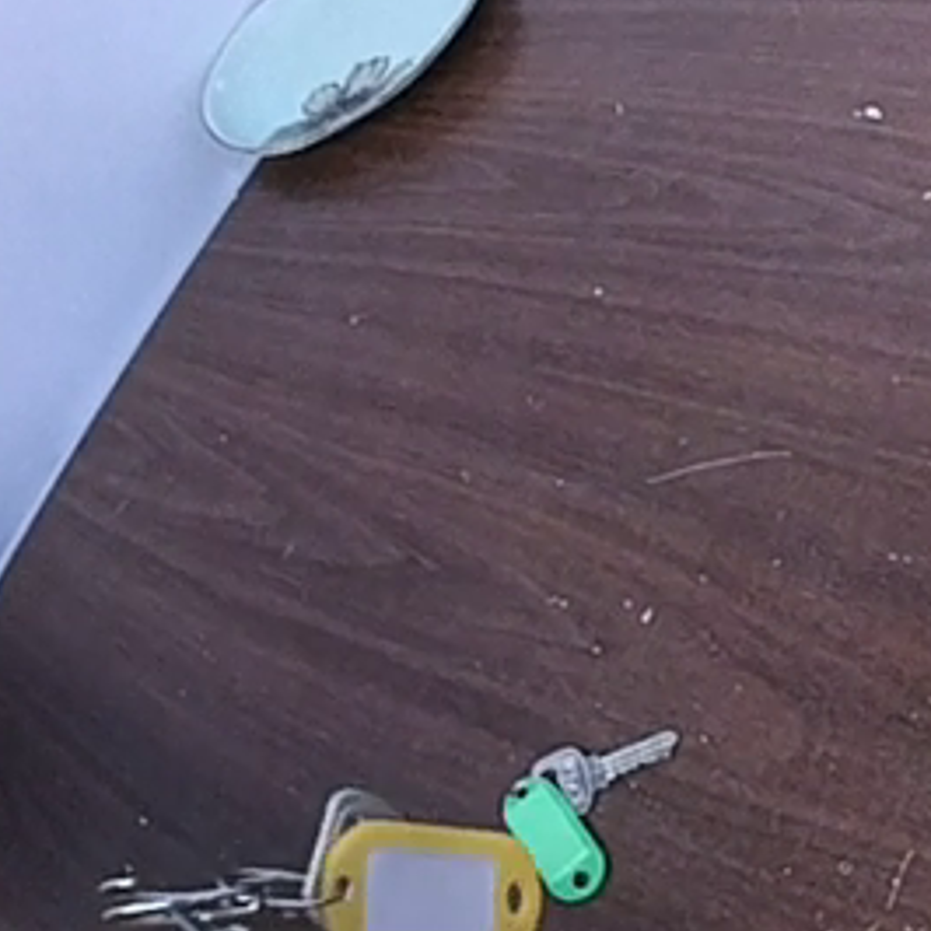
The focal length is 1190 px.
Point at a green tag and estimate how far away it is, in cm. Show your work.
Location: (572, 859)
Endpoints: (522, 785), (593, 898)
Apparent size = sqrt((593 - 522)**2 + (898 - 785)**2) = 133 px
True size ~ 4.6 cm
Depth = focal length * true size / apparent size = 1190 * 4.6 / 133 = 41.2 cm
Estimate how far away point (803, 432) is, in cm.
40.9
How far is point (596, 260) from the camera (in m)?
0.50
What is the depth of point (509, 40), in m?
0.60
